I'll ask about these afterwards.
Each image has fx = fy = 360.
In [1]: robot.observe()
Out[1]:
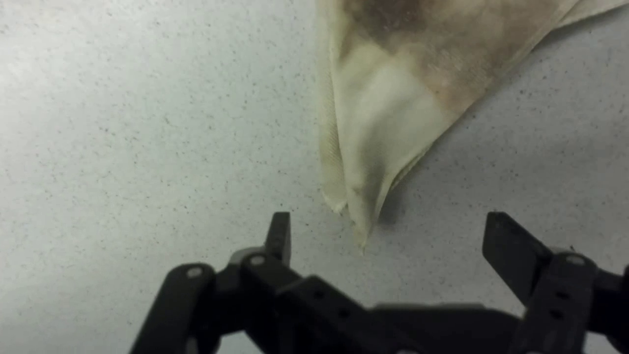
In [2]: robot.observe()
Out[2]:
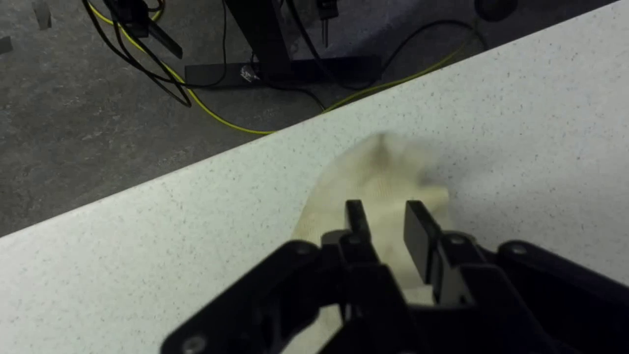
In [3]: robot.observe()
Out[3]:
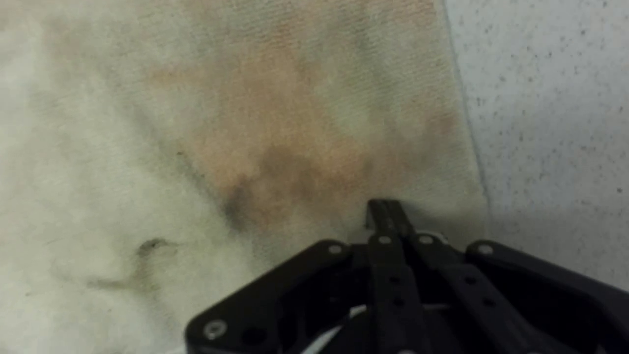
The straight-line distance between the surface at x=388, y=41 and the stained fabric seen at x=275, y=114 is 5.7 cm.
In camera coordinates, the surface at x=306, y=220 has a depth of 16.7 cm.
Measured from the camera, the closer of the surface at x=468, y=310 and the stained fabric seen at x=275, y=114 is the surface at x=468, y=310.
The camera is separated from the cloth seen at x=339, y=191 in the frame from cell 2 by 31.0 cm.
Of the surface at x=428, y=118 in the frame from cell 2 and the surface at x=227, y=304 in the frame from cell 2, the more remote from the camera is the surface at x=428, y=118 in the frame from cell 2.
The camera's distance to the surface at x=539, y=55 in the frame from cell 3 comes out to 16.5 cm.
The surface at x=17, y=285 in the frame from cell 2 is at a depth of 32.3 cm.
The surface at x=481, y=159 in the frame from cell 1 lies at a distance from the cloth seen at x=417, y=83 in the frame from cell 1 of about 9.8 cm.
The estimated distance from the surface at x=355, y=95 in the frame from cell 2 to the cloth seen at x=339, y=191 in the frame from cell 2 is 97.9 cm.
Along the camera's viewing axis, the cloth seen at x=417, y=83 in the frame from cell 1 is 23.0 cm out.
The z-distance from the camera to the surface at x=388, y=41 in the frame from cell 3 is 15.4 cm.
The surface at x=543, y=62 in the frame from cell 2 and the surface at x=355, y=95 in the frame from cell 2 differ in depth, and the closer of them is the surface at x=543, y=62 in the frame from cell 2.
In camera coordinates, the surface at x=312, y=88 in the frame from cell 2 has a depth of 124.2 cm.
